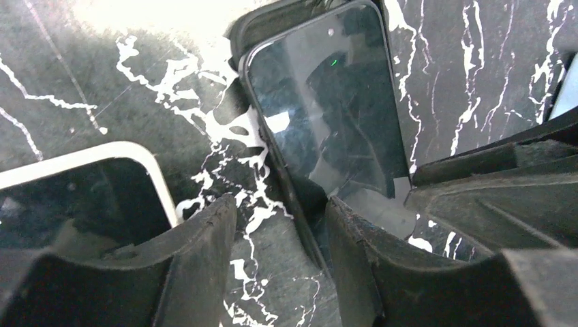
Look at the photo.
How far are the pincers' tips from the phone at (315, 71)? Roughly is fine. Tell me briefly.
The gap between the jaw tips and the phone at (315, 71) is about 6 cm.
